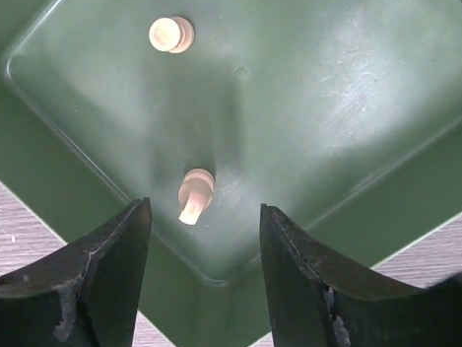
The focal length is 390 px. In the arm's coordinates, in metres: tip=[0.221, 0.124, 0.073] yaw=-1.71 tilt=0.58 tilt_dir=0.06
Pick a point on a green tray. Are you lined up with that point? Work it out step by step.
Green tray: at (343, 95)
Where the gripper would land: (219, 168)
Gap right in the picture ≈ 0.060 m
Gap up in the picture ≈ 0.040 m
Picture right, in the arm's axes = (cos(yaw), sin(yaw)) = (cos(-1.71), sin(-1.71)) = (-0.139, -0.990)
Picture up, in the arm's axes = (-sin(yaw), cos(yaw)) = (0.990, -0.139)
Move = gap right · picture right + gap up · picture up = 0.060 · (-0.139, -0.990) + 0.040 · (0.990, -0.139) = (0.031, -0.065) m
New position = tip + move = (0.221, 0.124) + (0.031, -0.065) = (0.252, 0.059) m
Length of the move = √(0.031² + (-0.065)²) = 0.072 m
Lined up (within 0.02 m)? 0.072 ≥ 0.02, so no
